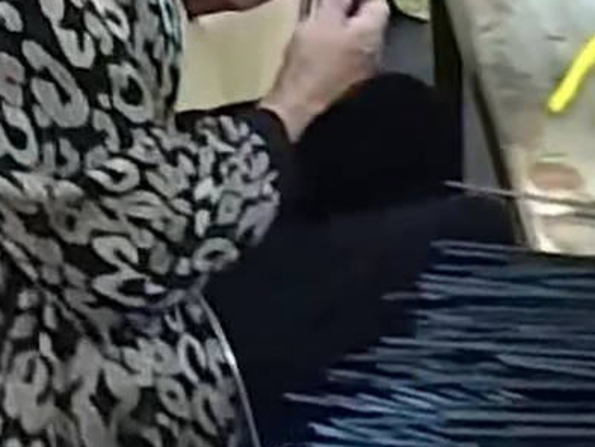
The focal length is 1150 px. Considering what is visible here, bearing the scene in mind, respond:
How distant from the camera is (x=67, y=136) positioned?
2.102 ft

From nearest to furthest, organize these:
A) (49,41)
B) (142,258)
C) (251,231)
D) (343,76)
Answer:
1. (49,41)
2. (142,258)
3. (251,231)
4. (343,76)

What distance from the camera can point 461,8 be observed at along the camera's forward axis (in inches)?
34.23

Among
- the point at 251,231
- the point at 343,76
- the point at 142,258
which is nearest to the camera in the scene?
the point at 142,258

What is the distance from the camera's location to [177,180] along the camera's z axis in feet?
2.276

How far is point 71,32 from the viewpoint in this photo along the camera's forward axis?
24.73 inches

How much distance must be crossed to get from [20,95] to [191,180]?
0.123 metres

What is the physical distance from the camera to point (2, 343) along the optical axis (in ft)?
2.354

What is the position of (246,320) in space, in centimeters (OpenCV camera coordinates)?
(-3.3, 6.5, 77.6)

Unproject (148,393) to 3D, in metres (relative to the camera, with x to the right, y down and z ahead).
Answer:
(-0.093, 0.106, 0.737)

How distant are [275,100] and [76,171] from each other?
219 millimetres

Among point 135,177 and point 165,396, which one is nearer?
point 135,177

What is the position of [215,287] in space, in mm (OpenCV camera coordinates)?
(-54, 42, 775)

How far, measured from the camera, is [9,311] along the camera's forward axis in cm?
72.6

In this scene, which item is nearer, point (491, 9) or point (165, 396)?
point (165, 396)

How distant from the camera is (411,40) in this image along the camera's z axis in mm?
2444

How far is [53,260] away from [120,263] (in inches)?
1.47

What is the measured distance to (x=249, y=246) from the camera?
0.781 m

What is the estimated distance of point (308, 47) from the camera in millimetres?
881

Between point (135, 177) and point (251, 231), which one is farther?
point (251, 231)

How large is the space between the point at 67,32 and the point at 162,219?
0.123 meters

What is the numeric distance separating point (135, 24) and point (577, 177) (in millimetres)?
276

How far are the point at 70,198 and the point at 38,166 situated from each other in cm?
2.4
